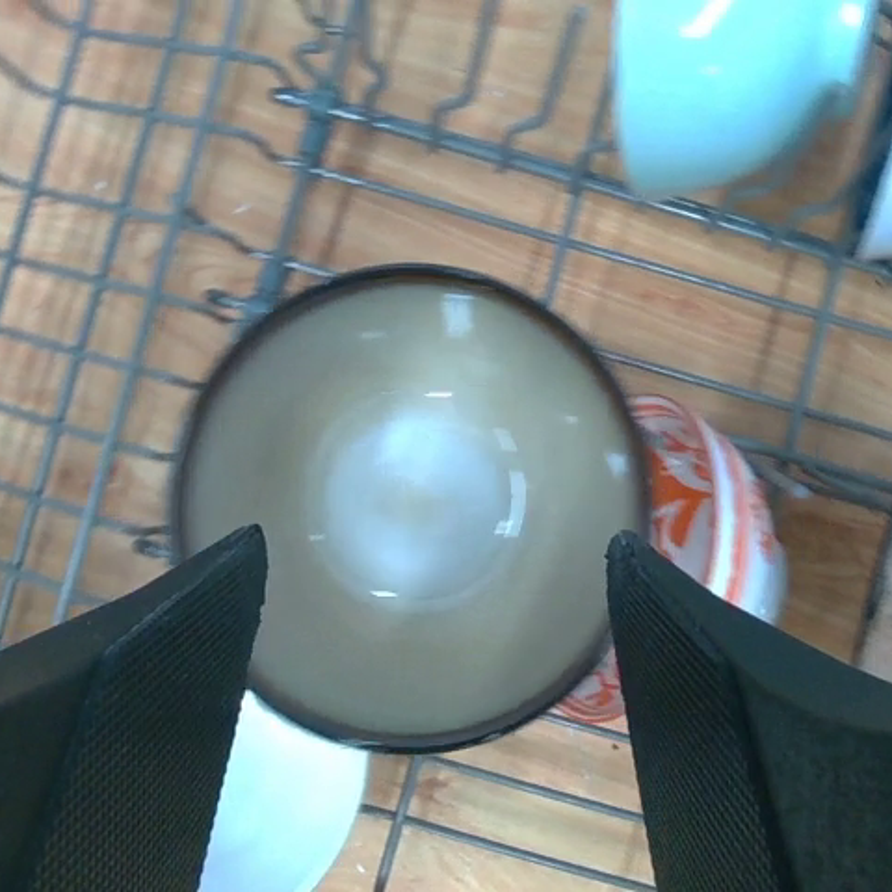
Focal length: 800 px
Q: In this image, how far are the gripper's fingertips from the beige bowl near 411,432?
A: about 5 centimetres
